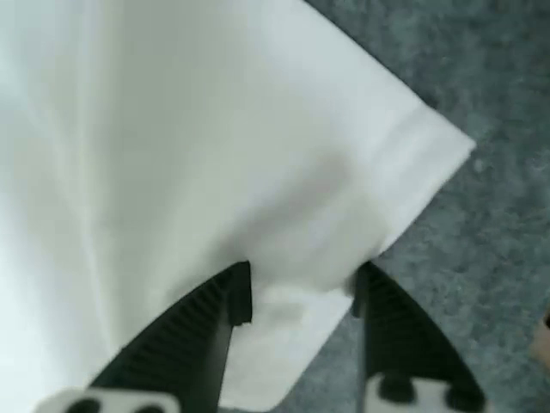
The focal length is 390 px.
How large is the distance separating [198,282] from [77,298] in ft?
0.138

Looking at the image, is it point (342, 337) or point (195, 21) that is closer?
point (195, 21)

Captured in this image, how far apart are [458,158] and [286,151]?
50mm

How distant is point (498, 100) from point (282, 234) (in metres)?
0.073

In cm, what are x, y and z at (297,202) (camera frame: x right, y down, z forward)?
(0.7, -0.2, 12.0)

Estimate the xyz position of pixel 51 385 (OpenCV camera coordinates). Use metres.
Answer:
(-0.082, 0.066, 0.144)

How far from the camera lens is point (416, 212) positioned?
4.70 inches

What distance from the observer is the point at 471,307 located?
128 mm

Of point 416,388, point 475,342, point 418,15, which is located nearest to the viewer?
point 416,388

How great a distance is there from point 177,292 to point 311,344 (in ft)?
0.162

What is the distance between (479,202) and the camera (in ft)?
0.386

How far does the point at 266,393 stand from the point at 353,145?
9.4 cm

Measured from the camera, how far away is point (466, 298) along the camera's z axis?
12.7cm

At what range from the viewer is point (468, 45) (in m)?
0.105

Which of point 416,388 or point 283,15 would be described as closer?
point 416,388

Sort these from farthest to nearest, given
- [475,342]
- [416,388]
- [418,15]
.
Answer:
[475,342] → [418,15] → [416,388]

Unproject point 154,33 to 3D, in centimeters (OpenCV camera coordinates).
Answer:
(-3.3, -4.8, 10.7)

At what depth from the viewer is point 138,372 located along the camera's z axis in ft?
0.271

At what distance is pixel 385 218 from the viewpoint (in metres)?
0.120

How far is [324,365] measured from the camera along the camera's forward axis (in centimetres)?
13.7

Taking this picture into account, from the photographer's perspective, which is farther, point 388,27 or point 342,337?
point 342,337

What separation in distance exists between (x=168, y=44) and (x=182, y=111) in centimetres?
1.8

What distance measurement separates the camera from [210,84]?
11.1cm
